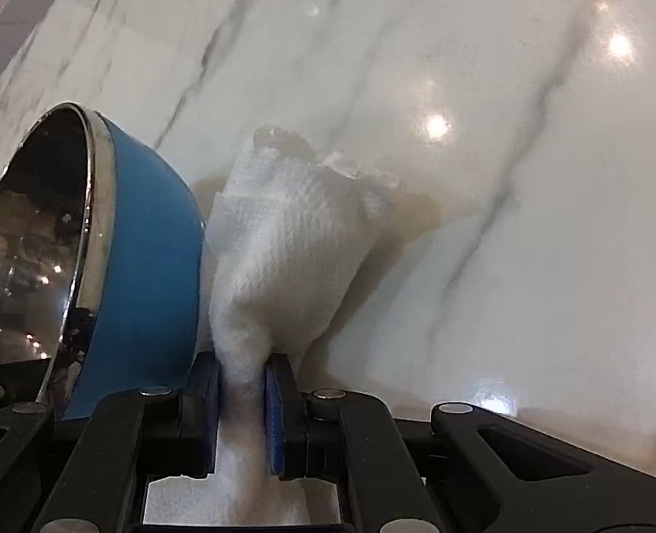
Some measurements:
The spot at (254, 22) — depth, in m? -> 0.235 m from the camera.
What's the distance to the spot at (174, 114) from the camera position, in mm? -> Somewhere near 261 mm.
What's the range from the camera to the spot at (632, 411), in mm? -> 104 mm, roughly.
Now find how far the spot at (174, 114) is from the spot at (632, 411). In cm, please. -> Around 23.1 cm.
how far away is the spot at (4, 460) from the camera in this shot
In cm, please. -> Maybe 6.6 cm.
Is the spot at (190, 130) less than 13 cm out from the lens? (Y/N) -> N
